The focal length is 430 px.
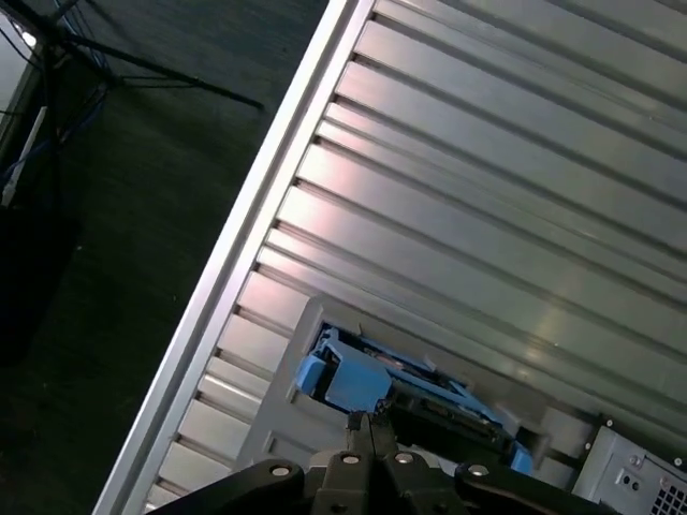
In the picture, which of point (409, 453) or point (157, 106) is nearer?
point (409, 453)

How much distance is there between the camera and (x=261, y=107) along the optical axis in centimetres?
119.4

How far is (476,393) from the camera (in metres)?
0.35

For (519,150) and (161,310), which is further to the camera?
(161,310)

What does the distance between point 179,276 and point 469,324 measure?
989 millimetres

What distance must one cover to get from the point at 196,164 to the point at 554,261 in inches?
41.41

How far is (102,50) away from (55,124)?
8.35 inches

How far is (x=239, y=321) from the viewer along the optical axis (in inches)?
14.11

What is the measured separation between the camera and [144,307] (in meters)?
1.17

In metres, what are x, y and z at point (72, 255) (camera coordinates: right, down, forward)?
(-0.756, -0.021, 1.182)

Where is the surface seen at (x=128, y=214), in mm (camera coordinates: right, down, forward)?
(-598, -138, 1184)

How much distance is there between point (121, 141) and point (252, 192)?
1.04 meters

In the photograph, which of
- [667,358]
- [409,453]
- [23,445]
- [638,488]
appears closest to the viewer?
[409,453]

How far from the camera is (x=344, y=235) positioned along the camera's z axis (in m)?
0.36

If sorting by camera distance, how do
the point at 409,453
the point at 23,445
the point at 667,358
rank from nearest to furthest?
1. the point at 409,453
2. the point at 667,358
3. the point at 23,445

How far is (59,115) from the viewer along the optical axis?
1153mm

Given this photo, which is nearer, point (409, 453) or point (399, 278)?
point (409, 453)

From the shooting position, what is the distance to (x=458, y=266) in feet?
1.18

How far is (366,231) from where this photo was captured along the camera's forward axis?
0.36 m

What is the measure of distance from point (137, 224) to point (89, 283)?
0.696ft

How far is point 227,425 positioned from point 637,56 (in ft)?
1.53

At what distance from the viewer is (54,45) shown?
2.784 ft

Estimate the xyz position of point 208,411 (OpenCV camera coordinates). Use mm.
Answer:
(-112, 124, 356)
